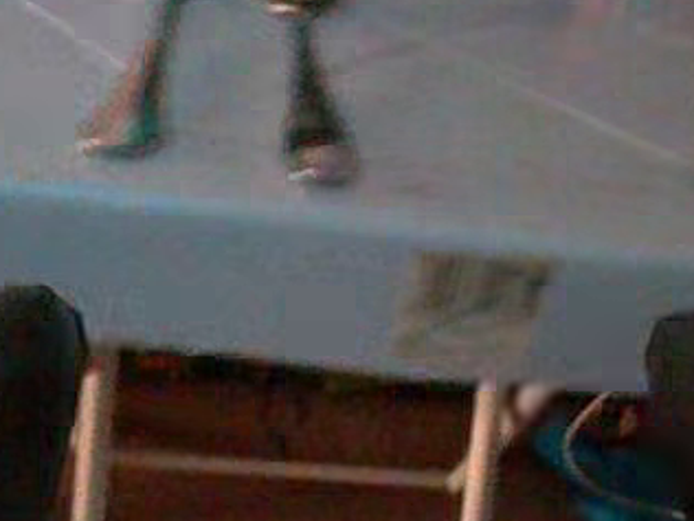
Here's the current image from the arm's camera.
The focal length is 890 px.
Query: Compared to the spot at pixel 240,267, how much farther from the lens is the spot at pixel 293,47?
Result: 0.075 meters.
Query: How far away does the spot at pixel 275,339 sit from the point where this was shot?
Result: 0.195 meters.
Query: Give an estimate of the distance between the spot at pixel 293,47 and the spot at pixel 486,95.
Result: 0.057 meters.
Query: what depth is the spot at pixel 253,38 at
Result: 0.269 meters.
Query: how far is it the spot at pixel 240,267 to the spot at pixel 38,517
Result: 0.109 meters.
